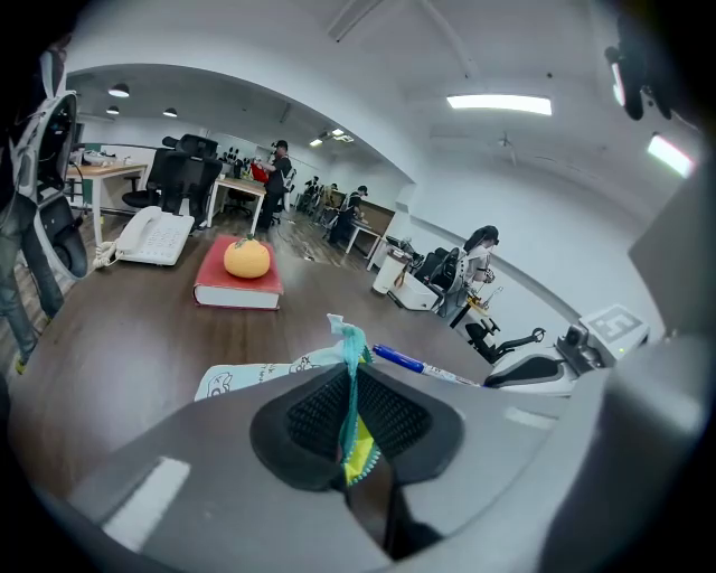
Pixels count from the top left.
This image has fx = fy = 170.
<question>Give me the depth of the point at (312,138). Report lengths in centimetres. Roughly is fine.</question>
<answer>~448 centimetres.</answer>
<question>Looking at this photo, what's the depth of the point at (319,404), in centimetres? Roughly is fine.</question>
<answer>~7 centimetres.</answer>
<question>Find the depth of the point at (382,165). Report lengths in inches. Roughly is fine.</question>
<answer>~161 inches.</answer>
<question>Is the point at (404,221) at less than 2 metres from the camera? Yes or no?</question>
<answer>No.</answer>
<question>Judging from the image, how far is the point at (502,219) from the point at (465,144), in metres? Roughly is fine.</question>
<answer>~1.66 metres.</answer>
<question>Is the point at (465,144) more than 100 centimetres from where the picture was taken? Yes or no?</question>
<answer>Yes.</answer>
